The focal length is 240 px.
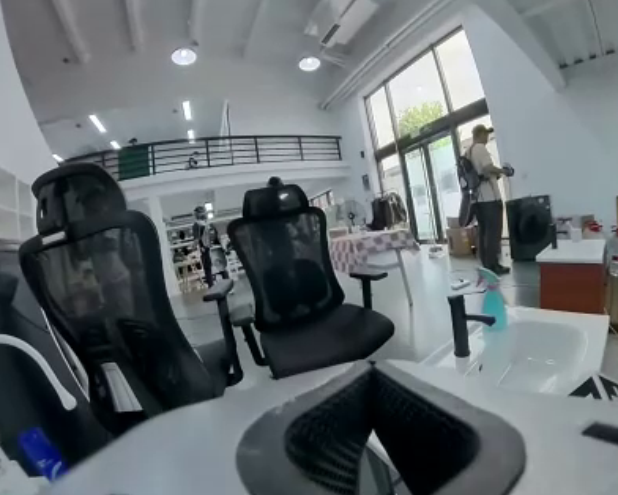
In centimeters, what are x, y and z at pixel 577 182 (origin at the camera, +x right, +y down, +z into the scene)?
(371.5, -96.5, 197.2)

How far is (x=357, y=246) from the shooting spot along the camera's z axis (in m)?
1.85

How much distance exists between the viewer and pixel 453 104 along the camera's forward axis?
3.80 meters

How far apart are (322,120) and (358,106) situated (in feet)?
3.98

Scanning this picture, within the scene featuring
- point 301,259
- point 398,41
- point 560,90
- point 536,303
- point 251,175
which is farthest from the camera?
point 251,175

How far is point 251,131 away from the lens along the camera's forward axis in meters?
6.17

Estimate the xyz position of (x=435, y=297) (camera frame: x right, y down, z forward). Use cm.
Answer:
(133.0, 54.4, 226.3)

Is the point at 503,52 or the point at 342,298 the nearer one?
the point at 342,298

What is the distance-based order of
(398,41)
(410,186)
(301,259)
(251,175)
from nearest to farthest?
(301,259)
(398,41)
(410,186)
(251,175)

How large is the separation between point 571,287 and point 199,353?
2029mm

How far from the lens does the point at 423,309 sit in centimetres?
206.3

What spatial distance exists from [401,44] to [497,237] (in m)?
4.76

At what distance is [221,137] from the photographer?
5.89 metres

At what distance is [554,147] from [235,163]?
6782mm

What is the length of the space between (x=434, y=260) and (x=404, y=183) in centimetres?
255.7

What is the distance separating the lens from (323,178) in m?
6.77

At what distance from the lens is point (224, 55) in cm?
537.3

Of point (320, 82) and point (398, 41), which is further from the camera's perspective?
point (320, 82)

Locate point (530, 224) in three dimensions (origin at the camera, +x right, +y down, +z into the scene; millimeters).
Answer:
(2926, -315, 2321)

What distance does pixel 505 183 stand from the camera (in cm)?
304.0

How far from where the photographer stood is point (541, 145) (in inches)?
92.17

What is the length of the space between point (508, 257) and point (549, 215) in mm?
981

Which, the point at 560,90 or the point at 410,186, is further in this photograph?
the point at 410,186
